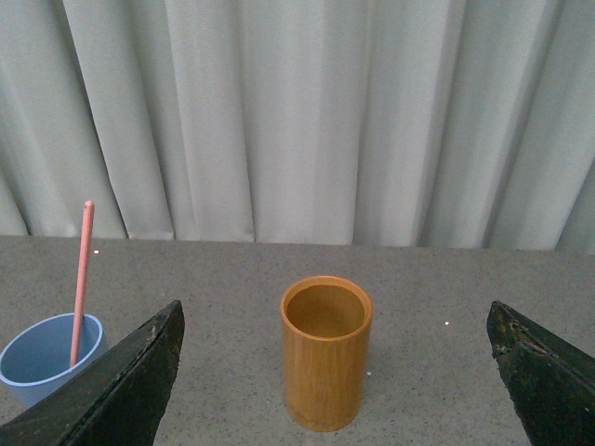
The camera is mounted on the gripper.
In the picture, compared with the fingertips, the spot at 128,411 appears lower.
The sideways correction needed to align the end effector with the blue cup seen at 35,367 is 0.248m left.
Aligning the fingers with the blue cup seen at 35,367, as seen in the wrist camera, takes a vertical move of 0.208m down.
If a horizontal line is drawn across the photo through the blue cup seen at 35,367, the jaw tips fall above it.
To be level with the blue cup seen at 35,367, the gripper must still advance 0.149m.
